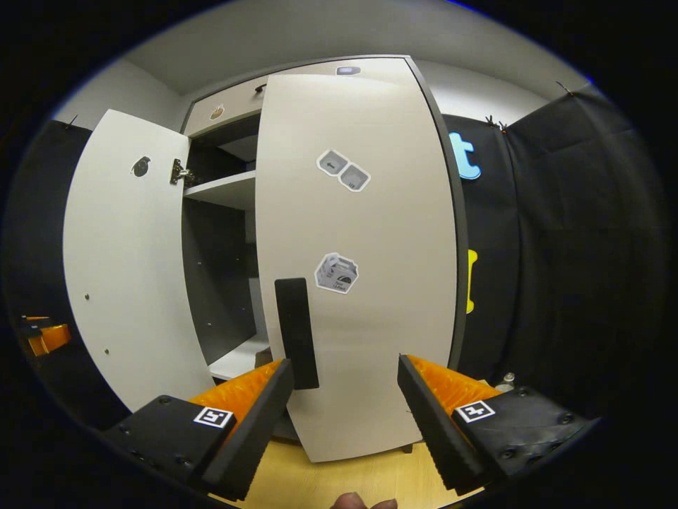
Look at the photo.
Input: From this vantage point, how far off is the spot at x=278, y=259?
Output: It's 0.300 metres away.
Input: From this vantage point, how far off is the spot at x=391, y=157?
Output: It's 0.286 metres away.
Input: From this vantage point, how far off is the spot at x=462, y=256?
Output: It's 0.285 metres away.
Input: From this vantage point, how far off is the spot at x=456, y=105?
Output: It's 0.882 metres away.
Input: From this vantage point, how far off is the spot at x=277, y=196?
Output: It's 0.298 metres away.
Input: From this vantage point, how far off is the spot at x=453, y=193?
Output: It's 0.281 metres away.
